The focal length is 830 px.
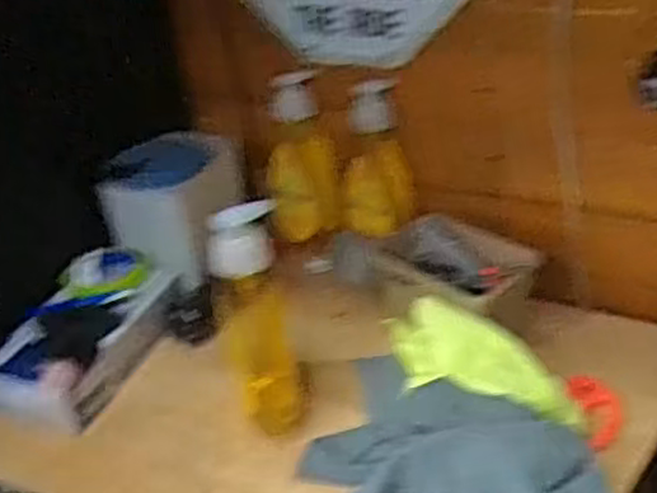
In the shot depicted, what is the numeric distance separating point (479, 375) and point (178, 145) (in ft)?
1.462

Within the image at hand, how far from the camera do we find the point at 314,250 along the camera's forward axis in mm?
1079

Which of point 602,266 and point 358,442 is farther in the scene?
point 602,266

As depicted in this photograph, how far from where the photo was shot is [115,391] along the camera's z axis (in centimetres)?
85.9

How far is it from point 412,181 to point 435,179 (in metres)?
0.028

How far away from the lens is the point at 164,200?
96.4cm

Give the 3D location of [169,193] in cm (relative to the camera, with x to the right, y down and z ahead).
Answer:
(-18.5, -6.2, 96.6)

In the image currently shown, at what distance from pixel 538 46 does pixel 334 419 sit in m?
0.428

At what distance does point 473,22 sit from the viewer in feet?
2.870

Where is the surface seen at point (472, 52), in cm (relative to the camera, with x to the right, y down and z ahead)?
(15.5, -20.9, 89.3)

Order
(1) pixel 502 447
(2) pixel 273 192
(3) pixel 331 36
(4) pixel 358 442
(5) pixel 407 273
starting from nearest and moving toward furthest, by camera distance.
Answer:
(1) pixel 502 447 → (4) pixel 358 442 → (5) pixel 407 273 → (3) pixel 331 36 → (2) pixel 273 192

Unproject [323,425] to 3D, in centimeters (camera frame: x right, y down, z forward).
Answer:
(-0.5, 17.4, 80.6)

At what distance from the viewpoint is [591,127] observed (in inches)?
33.64

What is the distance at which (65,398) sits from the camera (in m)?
0.810

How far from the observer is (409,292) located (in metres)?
0.865

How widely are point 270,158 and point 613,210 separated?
0.416m

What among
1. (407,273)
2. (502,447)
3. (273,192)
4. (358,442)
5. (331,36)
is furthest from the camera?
(273,192)

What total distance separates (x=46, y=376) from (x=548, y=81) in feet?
1.956

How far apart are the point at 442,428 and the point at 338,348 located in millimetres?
252

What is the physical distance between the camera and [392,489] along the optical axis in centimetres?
67.7

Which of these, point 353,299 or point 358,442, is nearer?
point 358,442

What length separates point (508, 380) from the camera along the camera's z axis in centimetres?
74.7
